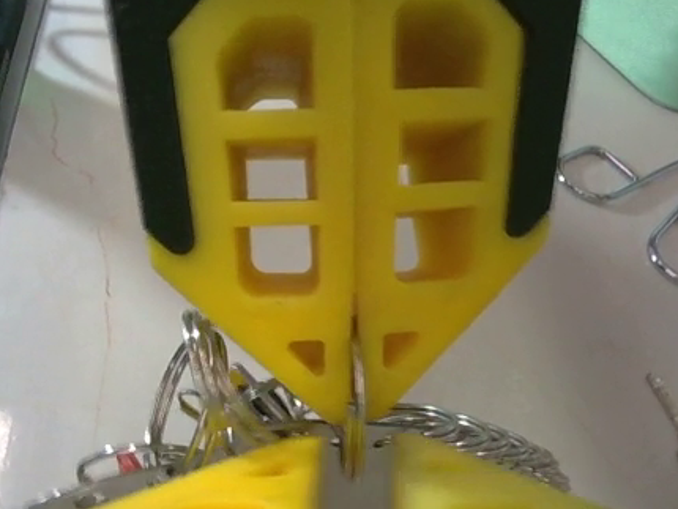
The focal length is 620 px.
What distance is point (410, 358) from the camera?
0.280 feet

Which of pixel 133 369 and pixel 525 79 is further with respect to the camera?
pixel 133 369

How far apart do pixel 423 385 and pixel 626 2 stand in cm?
29.6

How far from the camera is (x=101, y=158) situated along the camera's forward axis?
1.005 feet

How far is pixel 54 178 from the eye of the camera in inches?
11.57

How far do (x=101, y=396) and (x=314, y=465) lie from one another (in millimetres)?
180

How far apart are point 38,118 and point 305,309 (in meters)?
0.289

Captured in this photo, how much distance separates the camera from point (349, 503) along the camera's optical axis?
0.101m

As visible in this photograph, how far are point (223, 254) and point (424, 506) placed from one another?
0.037 meters

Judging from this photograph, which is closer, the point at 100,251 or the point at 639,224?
the point at 100,251

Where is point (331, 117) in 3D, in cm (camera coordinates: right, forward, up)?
(-0.1, 7.0, 1.6)

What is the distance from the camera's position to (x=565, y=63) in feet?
0.234

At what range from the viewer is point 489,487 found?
0.074 metres

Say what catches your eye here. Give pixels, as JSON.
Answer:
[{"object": "keyring", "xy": [469, 421]}]

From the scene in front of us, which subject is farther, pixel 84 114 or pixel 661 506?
pixel 84 114

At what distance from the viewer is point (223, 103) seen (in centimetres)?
7.1

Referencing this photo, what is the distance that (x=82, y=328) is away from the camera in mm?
252

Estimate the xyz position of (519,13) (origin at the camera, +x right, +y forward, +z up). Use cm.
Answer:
(2.0, 6.9, 2.7)
